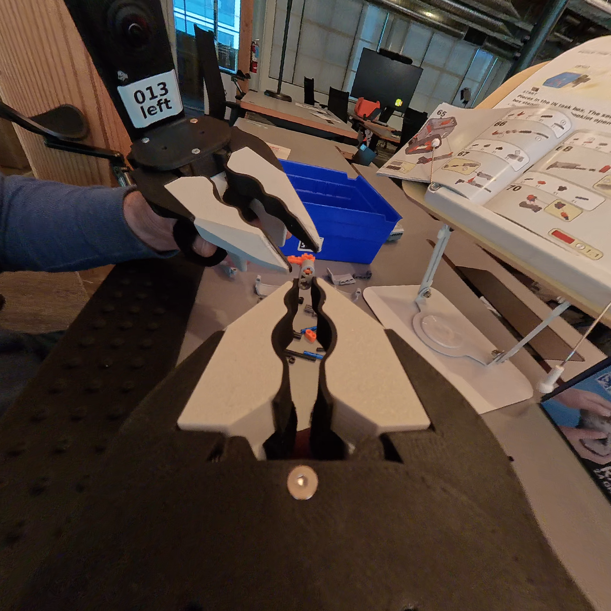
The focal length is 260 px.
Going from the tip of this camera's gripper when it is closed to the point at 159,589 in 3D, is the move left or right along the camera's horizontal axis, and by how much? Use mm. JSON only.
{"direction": "left", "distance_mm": 22}

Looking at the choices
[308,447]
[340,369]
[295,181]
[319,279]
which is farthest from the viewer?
[295,181]

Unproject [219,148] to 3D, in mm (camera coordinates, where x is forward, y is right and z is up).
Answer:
(188, -63, 115)

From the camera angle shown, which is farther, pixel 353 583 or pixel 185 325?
pixel 185 325

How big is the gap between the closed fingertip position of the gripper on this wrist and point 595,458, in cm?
36.3

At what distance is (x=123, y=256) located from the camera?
29.5cm

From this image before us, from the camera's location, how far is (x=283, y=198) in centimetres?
16.2

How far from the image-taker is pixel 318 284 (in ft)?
0.407

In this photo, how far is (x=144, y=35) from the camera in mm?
147

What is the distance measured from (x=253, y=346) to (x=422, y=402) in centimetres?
5.3

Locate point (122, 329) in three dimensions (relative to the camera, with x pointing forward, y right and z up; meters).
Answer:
(0.247, -0.175, -0.023)

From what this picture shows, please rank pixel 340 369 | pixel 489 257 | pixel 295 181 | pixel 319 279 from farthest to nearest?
pixel 489 257 > pixel 295 181 > pixel 319 279 > pixel 340 369

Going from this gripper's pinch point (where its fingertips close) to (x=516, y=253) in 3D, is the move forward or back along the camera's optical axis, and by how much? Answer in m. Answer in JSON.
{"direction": "forward", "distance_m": 0.091}

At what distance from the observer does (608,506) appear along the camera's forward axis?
0.248 metres

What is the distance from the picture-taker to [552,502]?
239 millimetres

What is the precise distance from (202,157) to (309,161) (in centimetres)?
105.8

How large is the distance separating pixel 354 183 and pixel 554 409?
51.3 centimetres

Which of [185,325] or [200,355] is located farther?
[185,325]

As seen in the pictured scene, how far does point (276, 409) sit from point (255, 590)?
35 millimetres

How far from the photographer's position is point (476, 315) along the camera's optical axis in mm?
446

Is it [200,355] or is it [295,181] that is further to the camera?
[295,181]

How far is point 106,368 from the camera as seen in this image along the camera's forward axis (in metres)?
0.216

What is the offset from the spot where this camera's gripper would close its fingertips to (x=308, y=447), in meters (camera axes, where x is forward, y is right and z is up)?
(0.072, 0.002, -0.139)

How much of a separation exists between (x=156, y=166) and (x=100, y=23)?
66mm

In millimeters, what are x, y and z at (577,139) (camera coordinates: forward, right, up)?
(254, 270, 165)

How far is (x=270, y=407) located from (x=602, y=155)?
0.369 meters

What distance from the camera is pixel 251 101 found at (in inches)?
64.48
